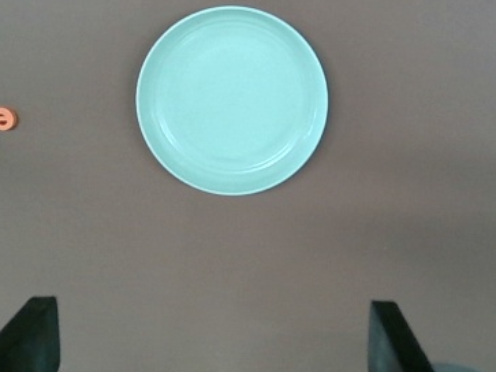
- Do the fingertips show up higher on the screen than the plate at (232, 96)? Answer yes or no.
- no
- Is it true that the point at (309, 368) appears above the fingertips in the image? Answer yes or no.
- no
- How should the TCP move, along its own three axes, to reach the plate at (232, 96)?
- left 7 mm, up 38 mm, forward 410 mm
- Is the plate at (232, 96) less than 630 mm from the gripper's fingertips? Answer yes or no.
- yes
